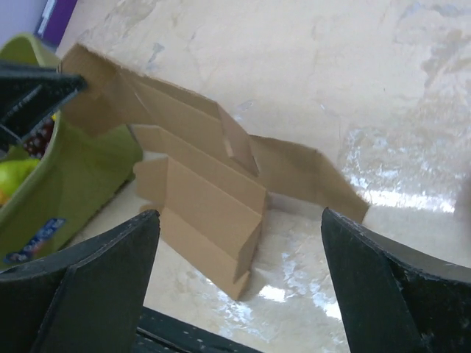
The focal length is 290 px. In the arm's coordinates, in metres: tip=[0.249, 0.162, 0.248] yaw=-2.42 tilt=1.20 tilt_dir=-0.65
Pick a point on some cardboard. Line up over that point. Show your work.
Cardboard: at (218, 226)
Spot straight below the gripper: (329, 242)
Error right in the image ≈ -0.144 m
Error up in the image ≈ 0.026 m
Image right, in the arm's axes = (cos(yaw), sin(yaw)) = (cos(-2.42), sin(-2.42)) = (-0.751, -0.661)
Image up, in the arm's axes = (-sin(yaw), cos(yaw)) = (0.661, -0.751)
Move = error right × image right + error up × image up = -0.144 × (-0.751, -0.661) + 0.026 × (0.661, -0.751) = (0.125, 0.076) m
New position = tip + move = (0.249, 0.162) + (0.125, 0.076) = (0.374, 0.238) m
Distance to move = √(0.125² + 0.076²) = 0.146 m
Lined up before moving (within 0.02 m)? 0.146 ≥ 0.02, so no
